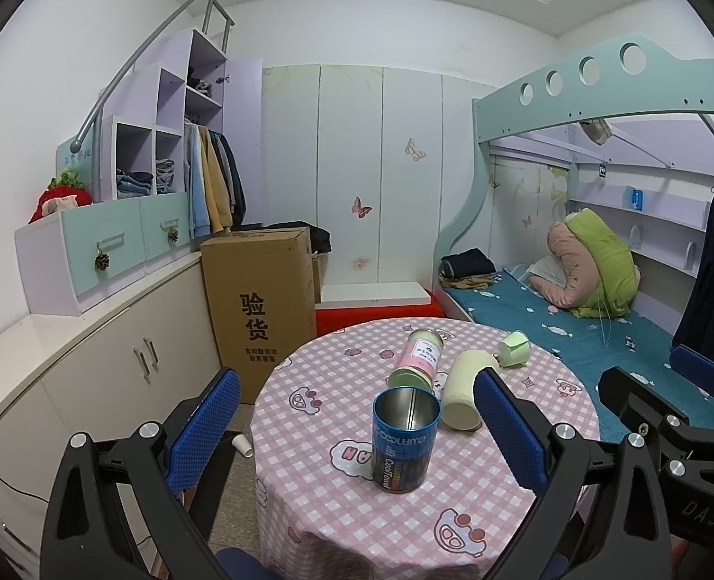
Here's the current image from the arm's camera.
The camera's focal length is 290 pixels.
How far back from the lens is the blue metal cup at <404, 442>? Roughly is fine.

It's about 24 cm away.

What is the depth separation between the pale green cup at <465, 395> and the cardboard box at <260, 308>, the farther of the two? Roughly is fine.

Looks like 86 cm.

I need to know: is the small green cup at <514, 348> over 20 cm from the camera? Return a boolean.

True

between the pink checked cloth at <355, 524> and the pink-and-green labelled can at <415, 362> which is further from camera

I'd go with the pink-and-green labelled can.

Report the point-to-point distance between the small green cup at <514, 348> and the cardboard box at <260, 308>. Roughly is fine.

Close to 101 cm.

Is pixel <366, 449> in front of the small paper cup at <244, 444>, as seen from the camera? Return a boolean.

True

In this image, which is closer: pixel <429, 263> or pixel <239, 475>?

Pixel <239, 475> is closer to the camera.

